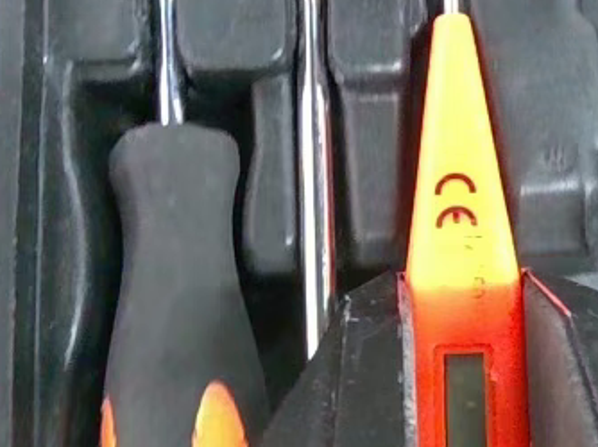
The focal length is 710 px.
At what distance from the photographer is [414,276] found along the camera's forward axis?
9.4cm

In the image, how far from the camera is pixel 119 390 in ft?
0.329

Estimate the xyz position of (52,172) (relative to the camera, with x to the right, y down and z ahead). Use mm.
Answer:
(-35, -7, 109)

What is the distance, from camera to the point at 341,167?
0.361 ft

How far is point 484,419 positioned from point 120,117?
7.2 cm

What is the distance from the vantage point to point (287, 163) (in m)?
0.110

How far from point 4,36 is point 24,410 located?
54 millimetres

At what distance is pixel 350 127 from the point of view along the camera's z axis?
11.0 cm

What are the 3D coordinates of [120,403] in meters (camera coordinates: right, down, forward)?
(-0.024, 0.025, 0.100)

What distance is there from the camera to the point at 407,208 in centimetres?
10.7

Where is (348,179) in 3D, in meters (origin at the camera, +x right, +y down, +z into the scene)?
(0.008, -0.007, 0.109)

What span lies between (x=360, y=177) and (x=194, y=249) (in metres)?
0.027

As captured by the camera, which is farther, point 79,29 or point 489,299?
point 79,29

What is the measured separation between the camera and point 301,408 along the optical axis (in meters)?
0.071

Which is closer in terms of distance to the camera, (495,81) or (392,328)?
(392,328)

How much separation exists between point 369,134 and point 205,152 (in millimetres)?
25

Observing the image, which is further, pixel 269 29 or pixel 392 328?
pixel 269 29

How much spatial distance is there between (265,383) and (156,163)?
36mm

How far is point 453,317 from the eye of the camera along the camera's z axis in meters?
0.091

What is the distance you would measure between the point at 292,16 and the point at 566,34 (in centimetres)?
4.3

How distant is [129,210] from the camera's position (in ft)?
0.354
